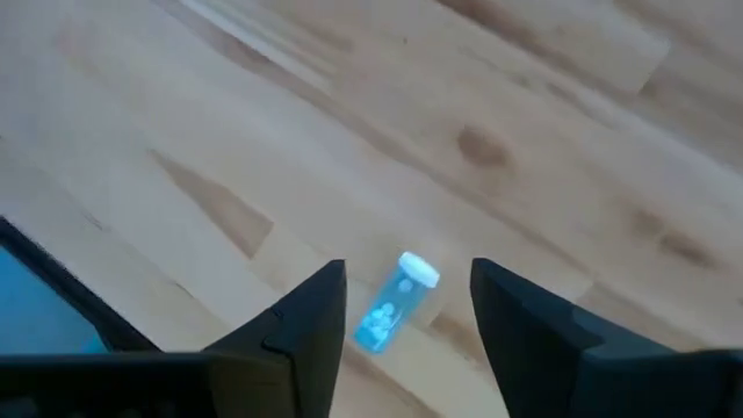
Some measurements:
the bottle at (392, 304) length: 0.070 meters
